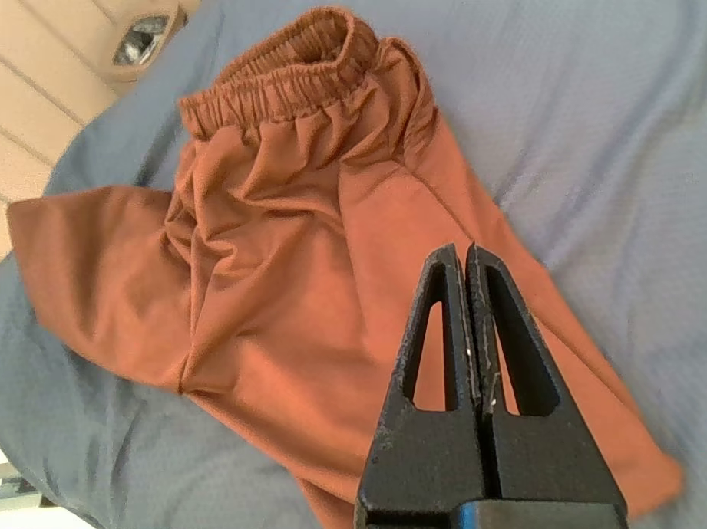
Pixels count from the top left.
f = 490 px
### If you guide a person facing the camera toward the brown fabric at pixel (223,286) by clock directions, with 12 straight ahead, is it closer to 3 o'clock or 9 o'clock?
3 o'clock.

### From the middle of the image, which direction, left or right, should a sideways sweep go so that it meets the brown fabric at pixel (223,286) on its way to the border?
Left.

